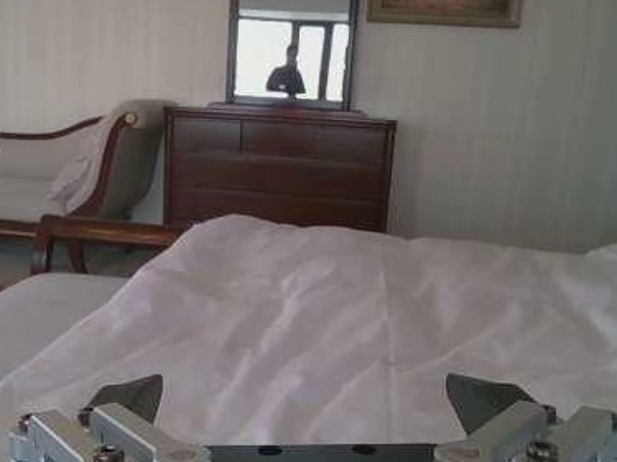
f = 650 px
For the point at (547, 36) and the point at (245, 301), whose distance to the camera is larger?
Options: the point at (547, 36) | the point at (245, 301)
the point at (547, 36)
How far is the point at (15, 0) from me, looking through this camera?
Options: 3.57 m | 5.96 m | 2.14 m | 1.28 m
3.57 m
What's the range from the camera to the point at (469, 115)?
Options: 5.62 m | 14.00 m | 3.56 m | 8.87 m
3.56 m
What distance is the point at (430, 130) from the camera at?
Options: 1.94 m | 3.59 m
3.59 m
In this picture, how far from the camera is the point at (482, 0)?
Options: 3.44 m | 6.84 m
3.44 m
